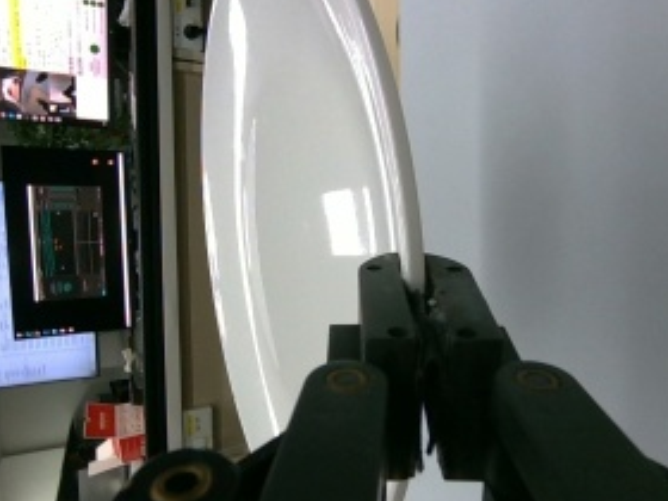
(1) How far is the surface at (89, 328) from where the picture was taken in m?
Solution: 1.70 meters
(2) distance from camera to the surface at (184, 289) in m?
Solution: 1.40 meters
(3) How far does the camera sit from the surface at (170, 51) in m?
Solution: 1.38 meters
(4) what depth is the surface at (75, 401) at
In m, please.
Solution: 4.29 meters
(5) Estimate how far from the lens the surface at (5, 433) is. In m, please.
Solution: 4.17 meters
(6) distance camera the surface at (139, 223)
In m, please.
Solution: 0.97 meters
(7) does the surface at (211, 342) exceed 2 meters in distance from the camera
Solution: No
